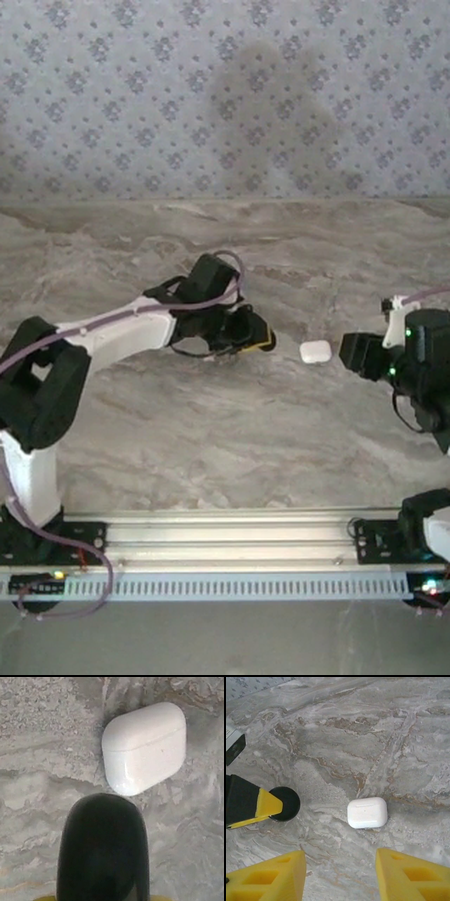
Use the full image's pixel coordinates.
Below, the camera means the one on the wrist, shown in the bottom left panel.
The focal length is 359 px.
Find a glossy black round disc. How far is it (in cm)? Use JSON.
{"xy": [103, 867], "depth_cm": 7.1}
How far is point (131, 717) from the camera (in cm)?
18.3
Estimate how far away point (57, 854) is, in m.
0.19
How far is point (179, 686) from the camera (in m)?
0.23
